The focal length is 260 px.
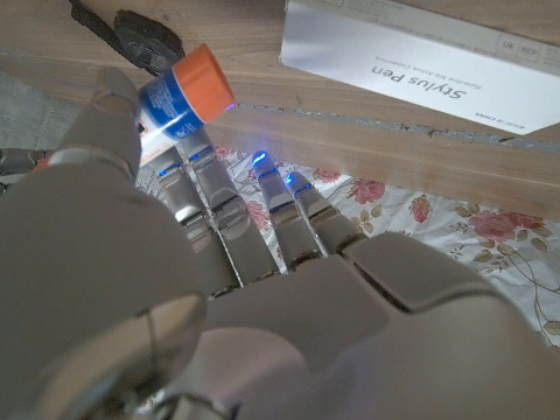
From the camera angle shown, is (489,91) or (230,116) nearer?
(489,91)

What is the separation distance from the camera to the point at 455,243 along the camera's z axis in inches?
18.57

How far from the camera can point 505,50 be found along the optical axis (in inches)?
6.00

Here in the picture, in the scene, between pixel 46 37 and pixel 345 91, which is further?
pixel 46 37

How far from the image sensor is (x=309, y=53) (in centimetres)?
18.4

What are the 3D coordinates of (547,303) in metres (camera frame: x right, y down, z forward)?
(0.389, 0.127, 0.417)

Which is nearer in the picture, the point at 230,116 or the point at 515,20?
the point at 515,20

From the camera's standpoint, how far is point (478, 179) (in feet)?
1.20

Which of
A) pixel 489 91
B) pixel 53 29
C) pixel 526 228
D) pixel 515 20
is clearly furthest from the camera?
pixel 526 228

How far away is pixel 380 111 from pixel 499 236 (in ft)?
1.13

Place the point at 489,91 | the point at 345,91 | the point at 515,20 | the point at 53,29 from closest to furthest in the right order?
1. the point at 515,20
2. the point at 489,91
3. the point at 345,91
4. the point at 53,29

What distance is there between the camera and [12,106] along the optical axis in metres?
0.59

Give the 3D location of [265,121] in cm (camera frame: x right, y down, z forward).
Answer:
(-2.4, -11.9, 38.6)

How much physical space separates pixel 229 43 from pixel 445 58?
0.16 meters

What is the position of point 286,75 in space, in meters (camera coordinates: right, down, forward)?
(0.005, -0.117, 0.250)

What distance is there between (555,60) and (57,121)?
0.93 m

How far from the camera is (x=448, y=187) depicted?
0.43m

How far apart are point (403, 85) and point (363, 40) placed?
0.160ft

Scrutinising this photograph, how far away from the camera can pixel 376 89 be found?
0.20 metres

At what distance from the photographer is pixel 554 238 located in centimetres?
44.0

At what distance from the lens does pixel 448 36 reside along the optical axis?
15.1cm

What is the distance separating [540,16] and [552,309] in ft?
1.45
